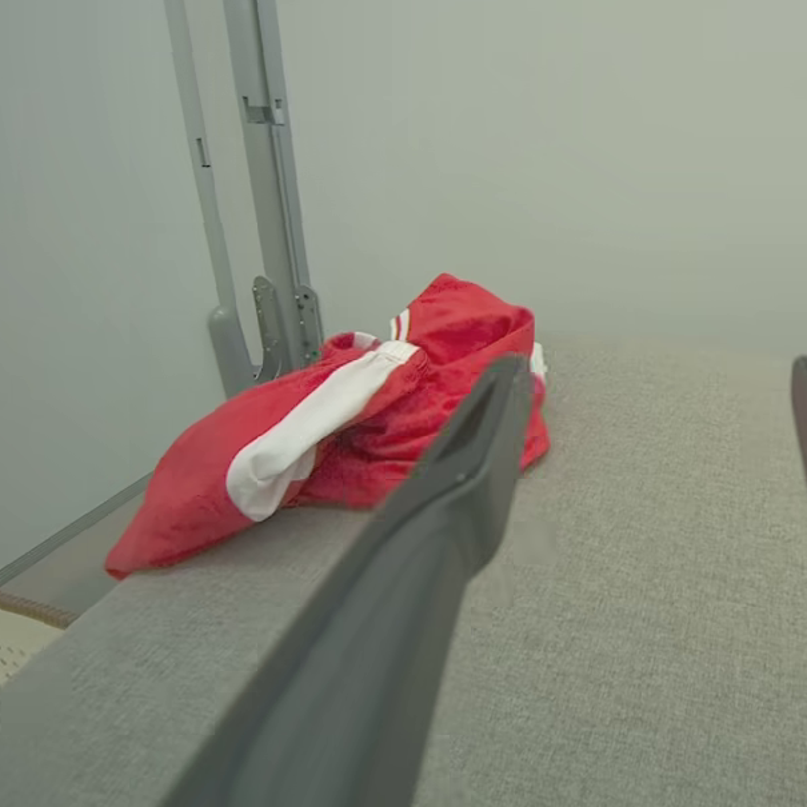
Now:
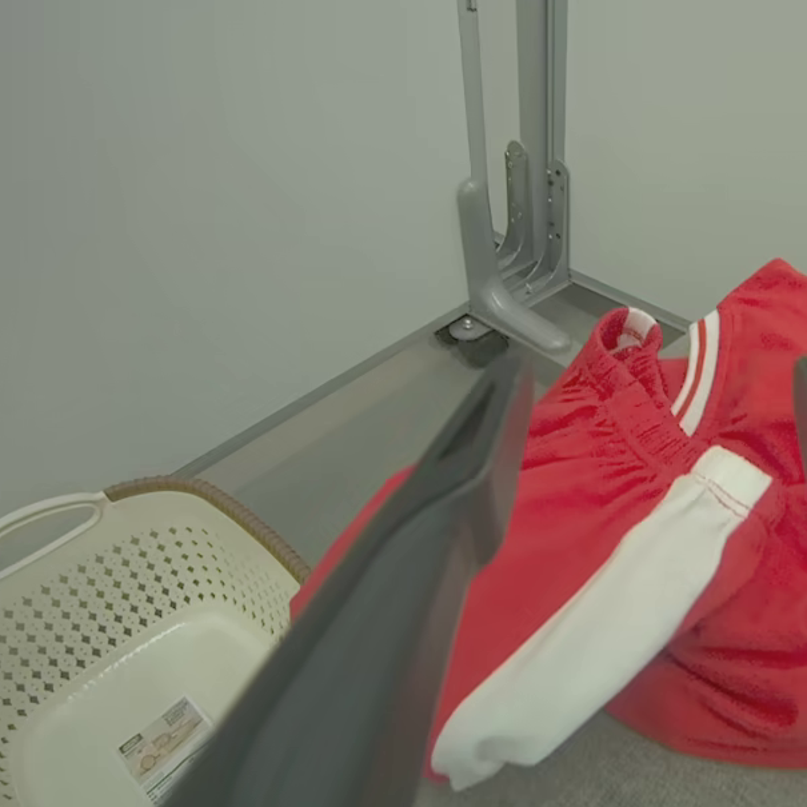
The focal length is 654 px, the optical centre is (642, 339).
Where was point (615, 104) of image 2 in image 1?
[347, 231]
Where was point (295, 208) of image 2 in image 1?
[50, 341]
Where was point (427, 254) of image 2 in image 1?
[184, 378]
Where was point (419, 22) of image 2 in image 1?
[159, 178]
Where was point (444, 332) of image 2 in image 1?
hidden
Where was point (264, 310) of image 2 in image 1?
[23, 438]
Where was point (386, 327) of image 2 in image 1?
[148, 450]
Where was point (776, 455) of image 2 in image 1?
[428, 352]
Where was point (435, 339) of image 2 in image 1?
hidden
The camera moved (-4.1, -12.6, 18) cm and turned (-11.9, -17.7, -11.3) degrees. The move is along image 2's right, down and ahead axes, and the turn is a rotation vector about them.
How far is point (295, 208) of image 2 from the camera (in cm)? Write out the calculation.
Match in image 1: (50, 341)
Lens distortion: too large to triangulate
Depth by eye: about 61.1 cm
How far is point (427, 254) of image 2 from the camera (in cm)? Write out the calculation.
Match in image 1: (184, 378)
Lens distortion: small
With the camera's turn undone = (184, 378) rotated by (11.9, 17.7, 11.3) degrees = (445, 184)
Shift in y = 184 - 254 = -70 px
Pixels from centre = 184 - 339 = -155 px
Depth = (focal length * move down - pixels from centre * move ahead) / shift = (654 * (-12.6) - (-155) * 18) / (-70) = (-8240.4 - (-2790)) / (-70) = -5450.4 / (-70) = 77.9 cm
